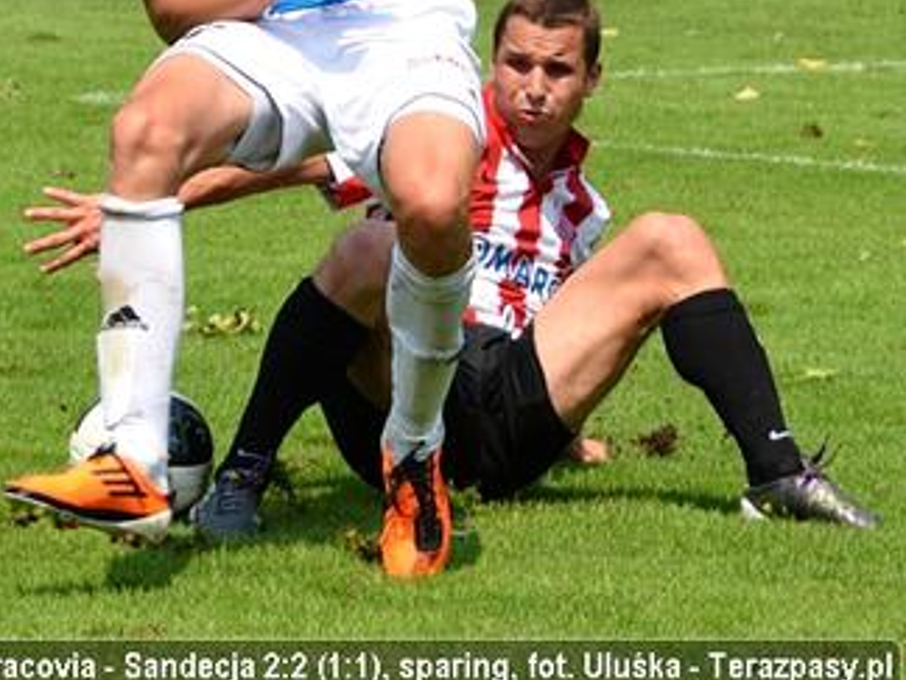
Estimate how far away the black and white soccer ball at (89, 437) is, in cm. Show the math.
Edges: (84, 413), (210, 481)
Real size ≈ 27.9 cm
Size in the image = sqrt((210 - 84)^2 + (481 - 413)^2) = 143 px
Focal length ≈ 7180 px
Depth = focal length * real size / size in the image = 7180 * 27.9 / 143 = 1400.9 cm
